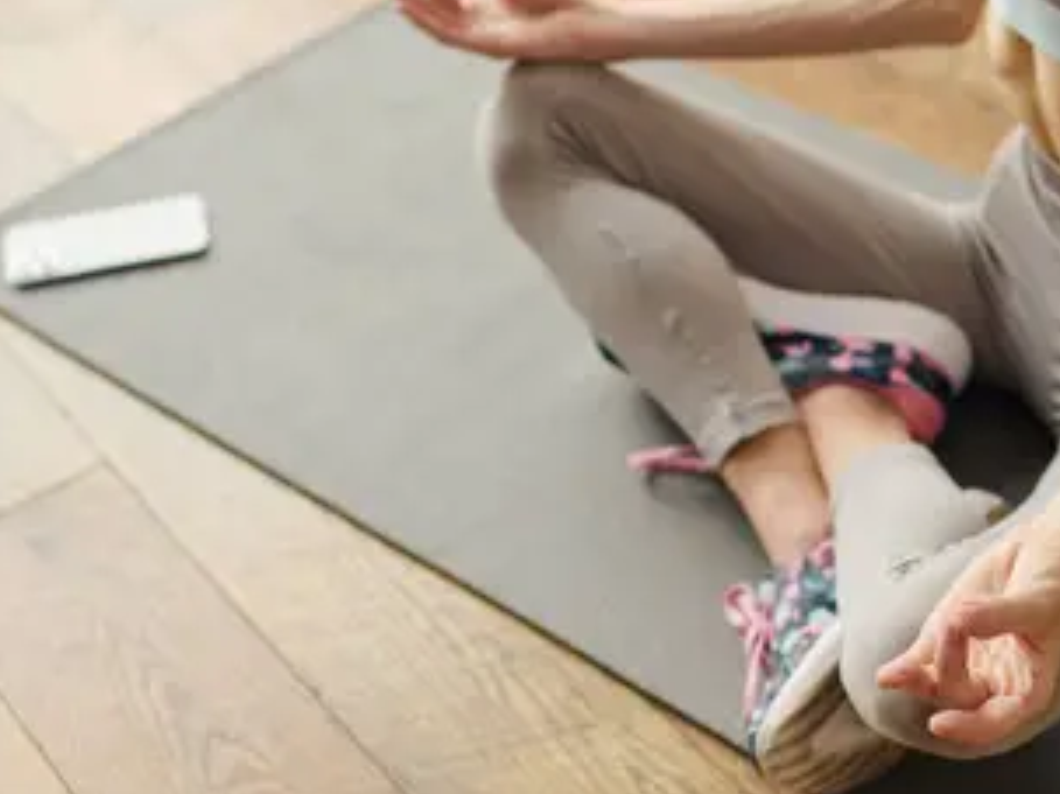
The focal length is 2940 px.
(1) Is the white smartphone nearer to the camera than the surface at (x=124, y=666), or the other way round?
Solution: The surface at (x=124, y=666), it seems.
(2) Tell me if the surface at (x=477, y=624) is beyond 4 m from the camera.
Solution: No.
(3) Between the white smartphone located at (x=103, y=239) and the surface at (x=124, y=666), what's the distance, in meters?
Solution: Around 0.41 m.
(4) Checking: how far is the surface at (x=222, y=99) from my camera right now, in meters?
Solution: Close to 2.18 m.
